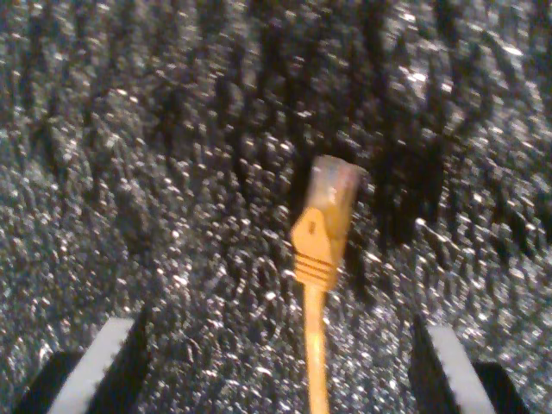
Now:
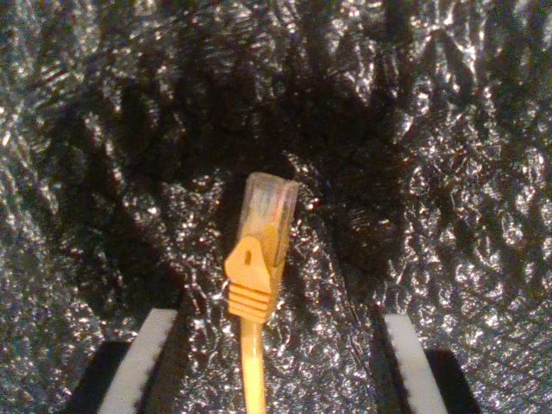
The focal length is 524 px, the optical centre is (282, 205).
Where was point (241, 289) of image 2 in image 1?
[304, 258]
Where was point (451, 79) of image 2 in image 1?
[499, 76]
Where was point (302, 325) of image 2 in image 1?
[361, 305]
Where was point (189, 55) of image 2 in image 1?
[270, 53]
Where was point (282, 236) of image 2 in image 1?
[343, 213]
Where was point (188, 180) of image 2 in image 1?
[265, 161]
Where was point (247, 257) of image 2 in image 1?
[312, 227]
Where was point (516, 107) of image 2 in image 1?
out of view
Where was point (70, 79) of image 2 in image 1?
[177, 72]
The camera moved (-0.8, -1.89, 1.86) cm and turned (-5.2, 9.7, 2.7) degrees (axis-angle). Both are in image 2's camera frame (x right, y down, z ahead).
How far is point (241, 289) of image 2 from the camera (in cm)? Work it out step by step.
Match in image 1: (304, 258)
Lens distortion: small
With the camera's turn undone = (304, 258) rotated by (5.2, -9.7, -2.7) degrees = (216, 211)
Disparity in y = 211 - 289 = -78 px
Pixels from centre = 211 - 205 = 6 px
Depth = (focal length * move down - pixels from centre * move ahead) / disparity = (524 * (-1.89) - 6 * 1.86) / (-78) = (-990.36 - 11.16) / (-78) = -1001.52 / (-78) = 12.8 cm
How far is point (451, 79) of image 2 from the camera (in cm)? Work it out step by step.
Match in image 1: (499, 76)
Lens distortion: small
With the camera's turn undone = (499, 76) rotated by (5.2, -9.7, -2.7) degrees = (398, 25)
Disparity in y = 25 - 79 = -54 px
Pixels from centre = 25 - 205 = -180 px
Depth = (focal length * move down - pixels from centre * move ahead) / disparity = (524 * (-1.89) - (-180) * 1.86) / (-54) = (-990.36 - (-334.8)) / (-54) = -655.56 / (-54) = 12.1 cm
